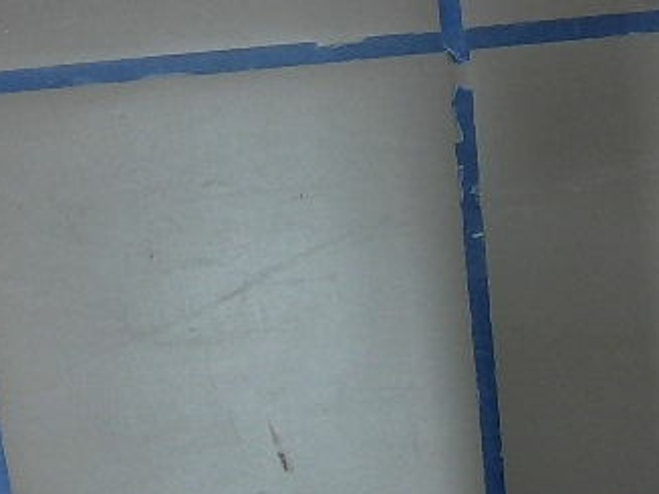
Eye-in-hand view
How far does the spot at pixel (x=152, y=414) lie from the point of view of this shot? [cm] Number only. 47.2
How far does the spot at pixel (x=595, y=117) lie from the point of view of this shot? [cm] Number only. 42.3
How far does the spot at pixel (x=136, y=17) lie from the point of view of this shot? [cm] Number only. 43.6
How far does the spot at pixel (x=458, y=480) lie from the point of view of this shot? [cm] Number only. 46.4
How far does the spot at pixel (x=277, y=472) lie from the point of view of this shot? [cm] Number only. 47.2
